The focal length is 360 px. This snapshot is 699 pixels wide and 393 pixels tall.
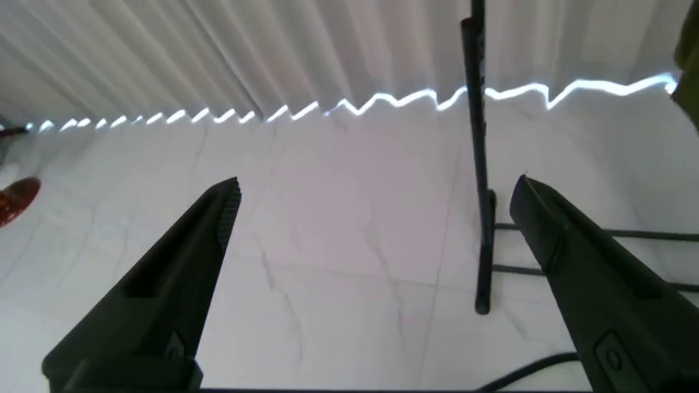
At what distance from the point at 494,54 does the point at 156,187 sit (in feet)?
5.418

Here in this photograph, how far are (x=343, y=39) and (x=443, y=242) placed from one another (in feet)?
2.858

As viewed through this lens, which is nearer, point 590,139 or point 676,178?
point 676,178

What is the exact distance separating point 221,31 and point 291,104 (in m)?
0.435

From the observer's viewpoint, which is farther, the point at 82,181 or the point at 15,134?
the point at 15,134

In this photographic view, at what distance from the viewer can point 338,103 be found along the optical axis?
5.438 ft

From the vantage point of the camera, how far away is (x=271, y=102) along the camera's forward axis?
1736 millimetres

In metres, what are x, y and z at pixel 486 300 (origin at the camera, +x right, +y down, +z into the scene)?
(0.389, 0.282, 0.972)

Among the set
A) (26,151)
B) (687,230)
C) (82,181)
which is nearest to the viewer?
(687,230)

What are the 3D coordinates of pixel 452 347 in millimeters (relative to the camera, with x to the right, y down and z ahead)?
(290, 404, 954)

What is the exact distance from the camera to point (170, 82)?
182.6cm

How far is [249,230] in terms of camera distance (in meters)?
1.426

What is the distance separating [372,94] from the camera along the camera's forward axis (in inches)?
62.73

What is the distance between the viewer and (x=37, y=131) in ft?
8.530

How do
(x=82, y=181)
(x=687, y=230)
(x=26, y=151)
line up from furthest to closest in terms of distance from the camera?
1. (x=26, y=151)
2. (x=82, y=181)
3. (x=687, y=230)

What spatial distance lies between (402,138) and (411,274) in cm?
59.0

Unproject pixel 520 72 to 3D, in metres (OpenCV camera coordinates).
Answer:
(0.659, -0.479, 1.319)

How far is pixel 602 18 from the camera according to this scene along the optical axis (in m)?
1.096

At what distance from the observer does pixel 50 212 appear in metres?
1.973

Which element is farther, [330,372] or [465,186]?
[465,186]

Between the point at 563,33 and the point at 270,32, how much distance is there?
3.465 feet

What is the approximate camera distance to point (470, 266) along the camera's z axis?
1.062m

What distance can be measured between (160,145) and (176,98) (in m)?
0.280
